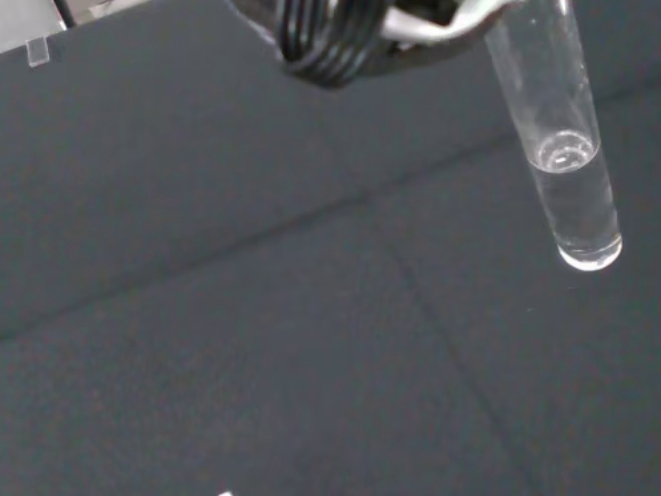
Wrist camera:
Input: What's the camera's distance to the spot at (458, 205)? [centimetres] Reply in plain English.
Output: The spot at (458, 205) has a depth from the camera of 51.8cm.
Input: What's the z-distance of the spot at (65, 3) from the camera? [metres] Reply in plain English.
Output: The spot at (65, 3) has a depth from the camera of 1.167m.
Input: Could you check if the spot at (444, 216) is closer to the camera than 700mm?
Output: Yes.
